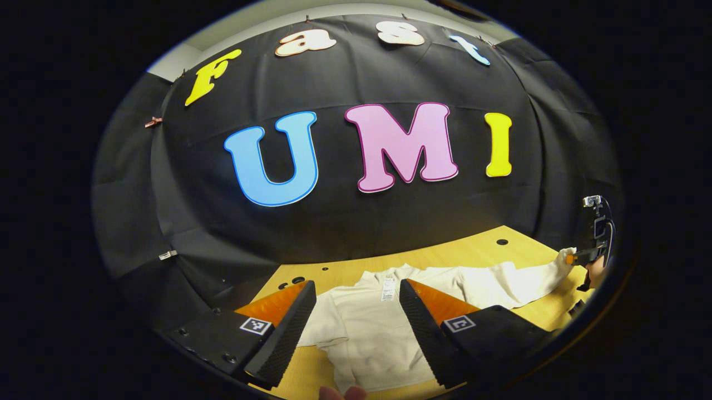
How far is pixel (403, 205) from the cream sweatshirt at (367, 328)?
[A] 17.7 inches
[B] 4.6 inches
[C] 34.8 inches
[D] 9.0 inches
[A] 17.7 inches
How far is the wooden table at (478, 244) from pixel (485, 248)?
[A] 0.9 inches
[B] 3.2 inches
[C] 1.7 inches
[C] 1.7 inches
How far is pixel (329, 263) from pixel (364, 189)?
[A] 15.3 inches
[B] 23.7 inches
[A] 15.3 inches
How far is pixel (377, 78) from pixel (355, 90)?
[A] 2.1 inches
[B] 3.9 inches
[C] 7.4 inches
[B] 3.9 inches
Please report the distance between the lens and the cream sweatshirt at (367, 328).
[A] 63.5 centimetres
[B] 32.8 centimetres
[B] 32.8 centimetres
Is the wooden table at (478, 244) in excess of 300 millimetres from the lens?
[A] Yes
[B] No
[A] Yes
